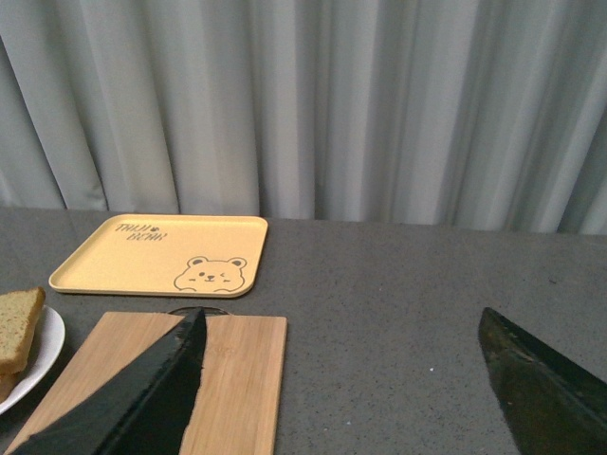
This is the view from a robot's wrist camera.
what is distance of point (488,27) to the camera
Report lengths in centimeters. I'd estimate 58.2 cm.
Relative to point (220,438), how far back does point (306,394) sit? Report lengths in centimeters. Looks like 6.2 cm.
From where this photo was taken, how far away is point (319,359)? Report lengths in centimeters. The depth is 44.0 cm.
